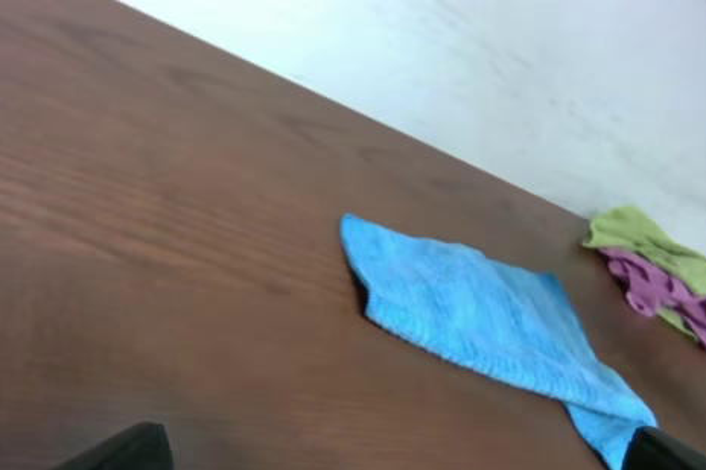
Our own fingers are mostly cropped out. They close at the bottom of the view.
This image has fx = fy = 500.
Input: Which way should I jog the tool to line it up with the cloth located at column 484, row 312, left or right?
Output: The answer is right.
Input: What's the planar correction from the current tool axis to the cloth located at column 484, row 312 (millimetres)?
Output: It's 82 millimetres right and 152 millimetres down in the gripper's frame.
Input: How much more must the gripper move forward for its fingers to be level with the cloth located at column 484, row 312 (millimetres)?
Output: The cloth located at column 484, row 312: 310 millimetres.
